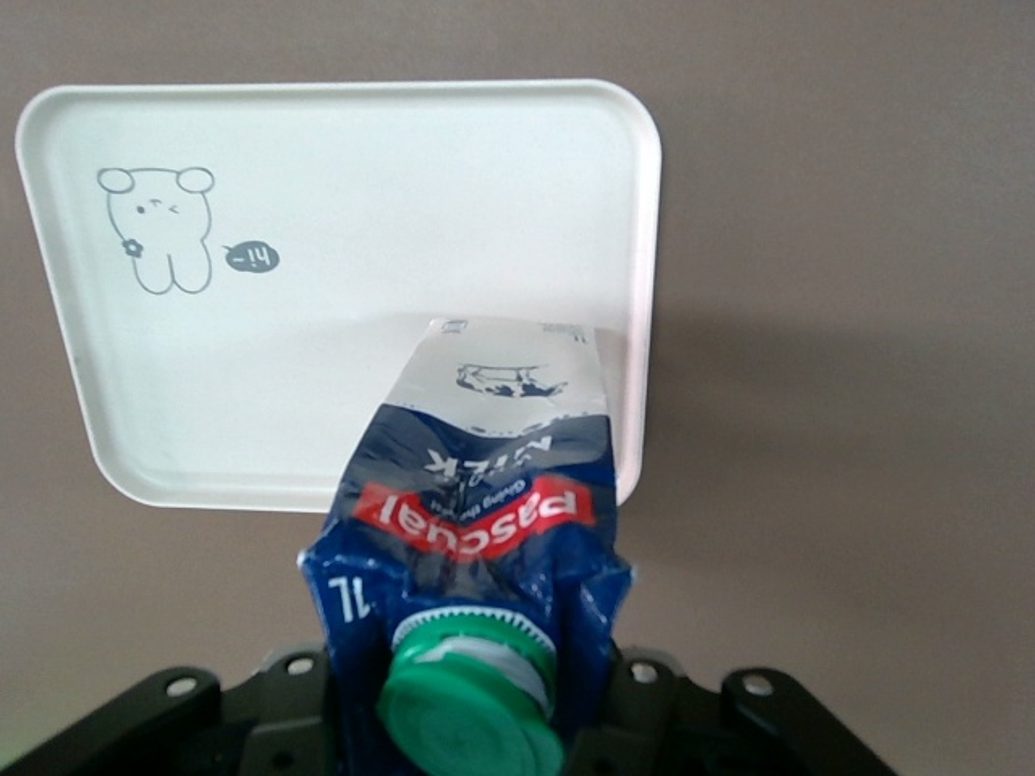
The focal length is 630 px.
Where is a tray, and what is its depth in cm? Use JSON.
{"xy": [256, 246], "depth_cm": 31.9}
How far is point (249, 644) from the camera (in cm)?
40.5
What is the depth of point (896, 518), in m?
0.349
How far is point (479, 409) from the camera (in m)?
0.192
